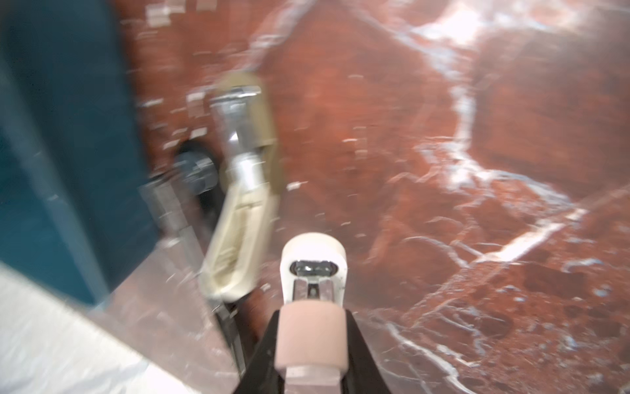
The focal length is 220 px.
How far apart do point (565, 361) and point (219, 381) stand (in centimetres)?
44.9

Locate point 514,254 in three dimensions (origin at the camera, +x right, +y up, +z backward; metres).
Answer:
(0.121, -0.034, -0.134)

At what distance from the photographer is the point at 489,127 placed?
0.352 ft

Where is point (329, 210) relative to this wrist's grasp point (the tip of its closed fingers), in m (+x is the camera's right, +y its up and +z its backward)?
(0.011, 0.041, -0.061)

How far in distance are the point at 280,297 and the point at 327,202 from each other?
0.120m

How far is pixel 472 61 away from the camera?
9.8 centimetres

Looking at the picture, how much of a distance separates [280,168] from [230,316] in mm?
148

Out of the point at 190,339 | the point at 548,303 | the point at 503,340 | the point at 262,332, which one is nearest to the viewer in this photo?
the point at 548,303

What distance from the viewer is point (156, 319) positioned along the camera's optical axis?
328mm

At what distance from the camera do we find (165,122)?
15.7 cm

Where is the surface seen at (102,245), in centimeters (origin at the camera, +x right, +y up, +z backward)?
(-14.1, -3.1, -14.6)

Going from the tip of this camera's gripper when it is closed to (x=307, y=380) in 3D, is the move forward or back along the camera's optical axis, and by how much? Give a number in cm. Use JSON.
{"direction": "back", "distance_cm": 2.8}

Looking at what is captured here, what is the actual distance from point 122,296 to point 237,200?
32.9 cm

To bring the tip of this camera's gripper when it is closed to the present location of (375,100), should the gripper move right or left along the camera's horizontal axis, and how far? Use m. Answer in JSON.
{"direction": "right", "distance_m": 0.033}

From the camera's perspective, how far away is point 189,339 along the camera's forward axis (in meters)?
0.328

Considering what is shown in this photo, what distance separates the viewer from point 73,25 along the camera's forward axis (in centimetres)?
10.5

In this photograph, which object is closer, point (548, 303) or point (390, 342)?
point (548, 303)

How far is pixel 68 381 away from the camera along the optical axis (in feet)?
1.306

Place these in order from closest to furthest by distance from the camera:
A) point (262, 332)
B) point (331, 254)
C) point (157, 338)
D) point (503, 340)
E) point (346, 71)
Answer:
point (331, 254), point (346, 71), point (503, 340), point (262, 332), point (157, 338)

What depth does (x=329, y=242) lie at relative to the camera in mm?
86

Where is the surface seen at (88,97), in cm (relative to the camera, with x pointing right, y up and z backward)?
(-12.1, 4.9, -11.8)

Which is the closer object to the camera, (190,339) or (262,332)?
(262,332)

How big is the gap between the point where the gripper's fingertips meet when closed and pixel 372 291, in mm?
101

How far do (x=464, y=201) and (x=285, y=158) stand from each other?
110mm

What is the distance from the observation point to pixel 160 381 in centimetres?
45.9

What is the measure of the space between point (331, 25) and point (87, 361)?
2.162ft
